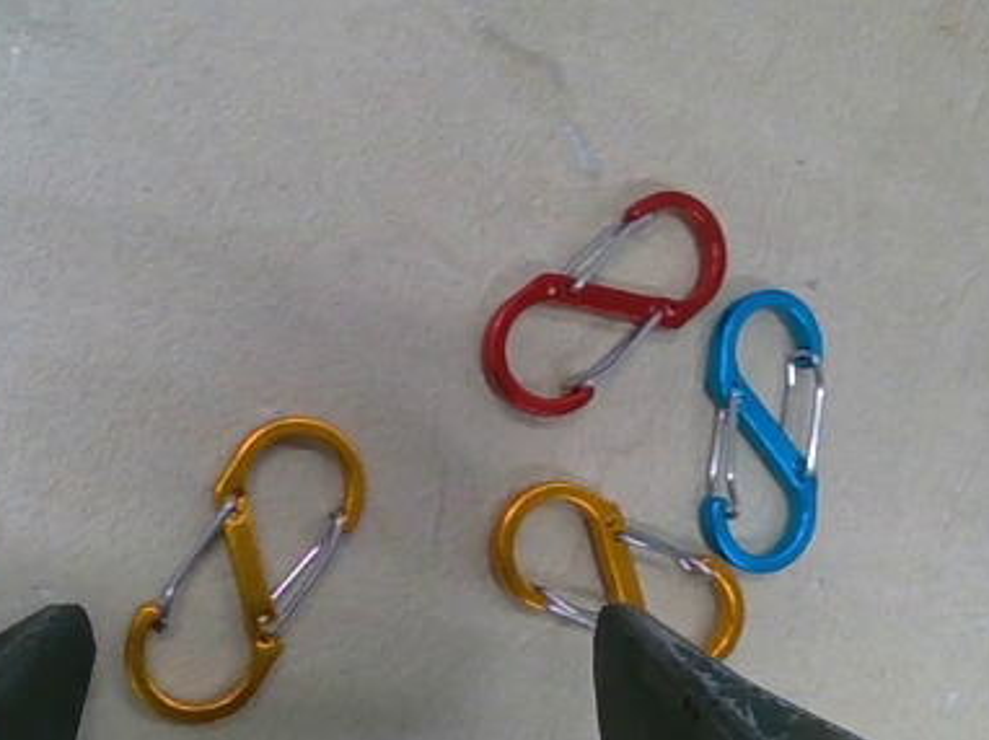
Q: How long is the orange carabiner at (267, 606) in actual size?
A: 5 cm.
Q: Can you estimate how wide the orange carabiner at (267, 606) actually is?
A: 2 cm.
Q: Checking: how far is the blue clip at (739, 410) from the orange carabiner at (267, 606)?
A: 9 cm.
